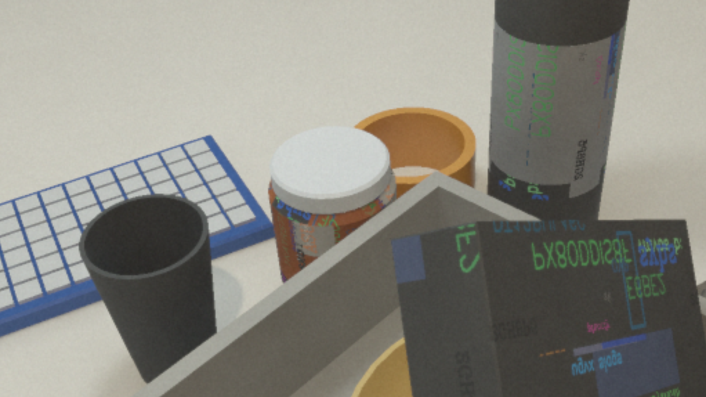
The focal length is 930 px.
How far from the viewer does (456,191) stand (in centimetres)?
56.0

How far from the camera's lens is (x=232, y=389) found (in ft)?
1.612

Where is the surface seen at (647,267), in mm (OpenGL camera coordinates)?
(128, -30, -411)

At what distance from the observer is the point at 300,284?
505 mm

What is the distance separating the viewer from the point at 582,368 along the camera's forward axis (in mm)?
353

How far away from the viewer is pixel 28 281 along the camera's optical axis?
611mm

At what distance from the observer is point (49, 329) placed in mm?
595

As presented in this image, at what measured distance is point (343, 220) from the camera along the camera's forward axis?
543 mm

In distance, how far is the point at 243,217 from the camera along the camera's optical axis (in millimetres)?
646

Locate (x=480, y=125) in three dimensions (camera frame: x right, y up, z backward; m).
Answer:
(0.100, 0.057, -0.745)
